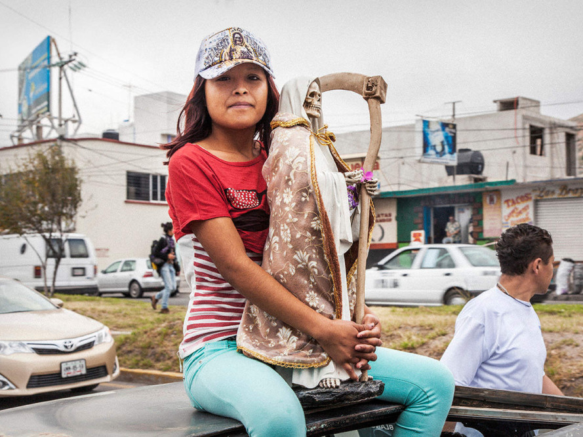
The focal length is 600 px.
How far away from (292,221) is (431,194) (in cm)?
2803

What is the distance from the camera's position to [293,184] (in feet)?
6.16

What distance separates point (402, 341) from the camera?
6.93 m

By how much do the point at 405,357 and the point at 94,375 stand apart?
19.3 feet

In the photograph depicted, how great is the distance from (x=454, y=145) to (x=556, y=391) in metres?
28.6

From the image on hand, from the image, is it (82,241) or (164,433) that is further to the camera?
(82,241)

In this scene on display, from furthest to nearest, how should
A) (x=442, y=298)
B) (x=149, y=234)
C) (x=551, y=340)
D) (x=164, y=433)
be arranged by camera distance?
(x=149, y=234)
(x=442, y=298)
(x=551, y=340)
(x=164, y=433)

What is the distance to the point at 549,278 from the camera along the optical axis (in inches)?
129

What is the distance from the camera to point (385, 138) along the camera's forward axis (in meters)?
35.1

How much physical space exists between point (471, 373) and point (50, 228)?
17817 millimetres

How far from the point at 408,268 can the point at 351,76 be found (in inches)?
458

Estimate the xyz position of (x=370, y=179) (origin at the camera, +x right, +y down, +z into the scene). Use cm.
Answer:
(27, -13, 205)

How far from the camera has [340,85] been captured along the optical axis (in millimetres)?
2260

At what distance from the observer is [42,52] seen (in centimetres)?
3340

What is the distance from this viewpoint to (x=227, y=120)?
213cm

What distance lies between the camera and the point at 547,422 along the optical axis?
2162 millimetres

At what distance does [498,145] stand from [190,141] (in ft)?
106

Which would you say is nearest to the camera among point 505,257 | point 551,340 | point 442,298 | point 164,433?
point 164,433

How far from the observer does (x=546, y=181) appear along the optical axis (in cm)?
2536

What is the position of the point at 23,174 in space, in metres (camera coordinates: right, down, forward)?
(-8.68, -1.43, 19.56)

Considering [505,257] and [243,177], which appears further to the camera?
[505,257]

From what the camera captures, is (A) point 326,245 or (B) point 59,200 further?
(B) point 59,200

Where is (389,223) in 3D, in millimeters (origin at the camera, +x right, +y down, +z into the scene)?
(5046, 268, 30756)
